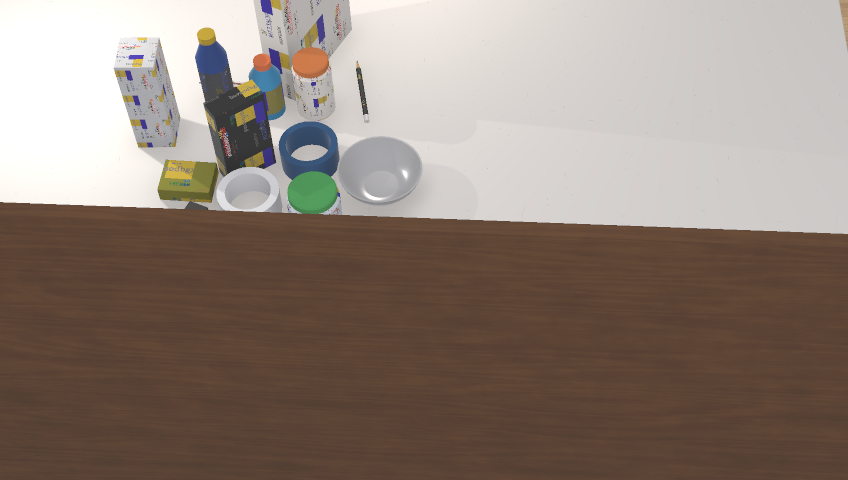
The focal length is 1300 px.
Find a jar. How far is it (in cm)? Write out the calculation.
Pixel: (313, 84)
Edges: (308, 47), (318, 120)
Size in the image = √((318 − 308)² + (120 − 47)²) = 74 px
Actual size ≈ 13.3 cm
Distance = focal length × actual size / size in the image = 1300 × 13.3 / 74 = 233.6 cm
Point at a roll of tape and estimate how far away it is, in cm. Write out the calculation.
Pixel: (247, 184)
Edges: (217, 188), (279, 190)
Size in the image = √((279 − 217)² + (190 − 188)²) = 62 px
Actual size ≈ 10.3 cm
Distance = focal length × actual size / size in the image = 1300 × 10.3 / 62 = 216.0 cm
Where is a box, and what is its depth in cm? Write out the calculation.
Pixel: (188, 181)
Edges: (160, 179), (215, 182)
Size in the image = √((215 − 160)² + (182 − 179)²) = 55 px
Actual size ≈ 9.4 cm
Distance = focal length × actual size / size in the image = 1300 × 9.4 / 55 = 222.2 cm
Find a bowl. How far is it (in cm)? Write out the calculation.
Pixel: (379, 170)
Edges: (353, 196), (406, 143)
Size in the image = √((406 − 353)² + (196 − 143)²) = 75 px
Actual size ≈ 13.1 cm
Distance = focal length × actual size / size in the image = 1300 × 13.1 / 75 = 227.1 cm
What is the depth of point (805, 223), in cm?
214.2
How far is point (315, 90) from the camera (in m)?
2.230
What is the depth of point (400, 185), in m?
2.204
